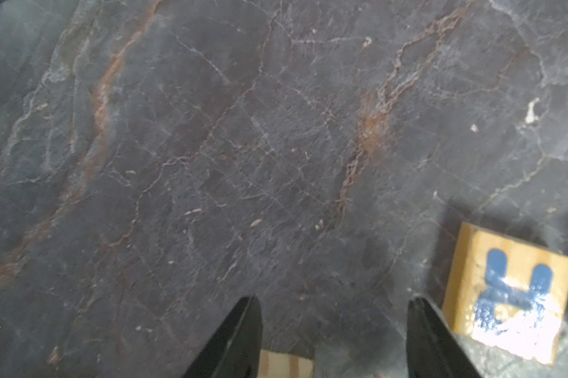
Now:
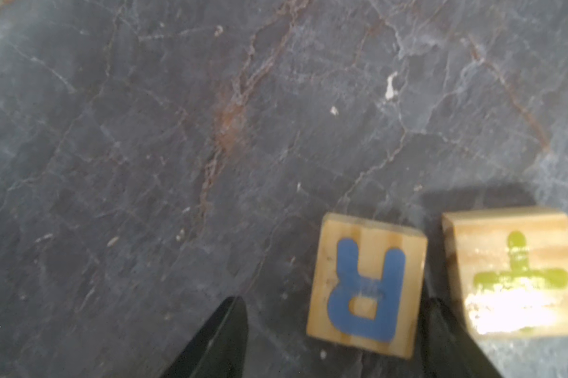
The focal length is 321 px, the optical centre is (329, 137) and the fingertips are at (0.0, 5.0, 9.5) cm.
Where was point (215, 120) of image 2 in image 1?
[359, 124]
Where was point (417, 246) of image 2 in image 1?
[564, 266]
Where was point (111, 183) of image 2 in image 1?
[258, 169]
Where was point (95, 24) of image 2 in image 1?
[252, 24]
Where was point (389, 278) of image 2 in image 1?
[535, 291]
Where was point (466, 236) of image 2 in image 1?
out of view
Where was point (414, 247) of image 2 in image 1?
[561, 266]
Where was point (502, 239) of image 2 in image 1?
out of view
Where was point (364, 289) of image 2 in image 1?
[511, 298]
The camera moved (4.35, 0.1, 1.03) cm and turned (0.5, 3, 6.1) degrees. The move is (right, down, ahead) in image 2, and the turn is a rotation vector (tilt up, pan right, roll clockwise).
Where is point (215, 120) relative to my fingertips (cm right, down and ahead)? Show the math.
Match in image 1: (359, 124)
Lens distortion: small
Without the rotation = (359, 124) rotated by (-0.5, -3, -6.1) degrees = (341, 125)
Shift in x = 341 - 215 = 126 px
Pixels from centre = 341 - 329 = 12 px
Depth = (focal length * move right - pixels from centre * move ahead) / shift = (321 * 4.35 - 12 * 1.03) / 126 = (1396.35 - 12.36) / 126 = 1383.99 / 126 = 11.0 cm
Right of the camera = (x - centre x) * depth / focal length = (215 - 329) * 11.0 / 321 = -3.9 cm
Down from the camera = (y - centre y) * depth / focal length = (120 - 137) * 11.0 / 321 = -0.6 cm
From the fingertips = (right, down, depth) - fingertips = (-3.9, -0.6, 11.0) - (0.0, 5.0, 9.5) = (-3.9, -5.6, 1.5) cm
Between the fingers? no
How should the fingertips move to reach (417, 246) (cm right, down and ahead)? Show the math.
Match in image 1: (564, 266)
Lens distortion: small
Without the rotation = (564, 266) rotated by (-0.5, -3, -6.1) degrees = (552, 240)
Shift in x = 552 - 417 = 135 px
Pixels from centre = 552 - 329 = 223 px
Depth = (focal length * move right - pixels from centre * move ahead) / shift = (321 * 4.35 - 223 * 1.03) / 135 = (1396.35 - 229.69) / 135 = 1166.66 / 135 = 8.6 cm
Right of the camera = (x - centre x) * depth / focal length = (417 - 329) * 8.6 / 321 = 2.4 cm
Down from the camera = (y - centre y) * depth / focal length = (246 - 137) * 8.6 / 321 = 2.9 cm
From the fingertips = (right, down, depth) - fingertips = (2.4, 2.9, 8.6) - (0.0, 5.0, 9.5) = (2.4, -2.1, -0.9) cm
Between the fingers? no
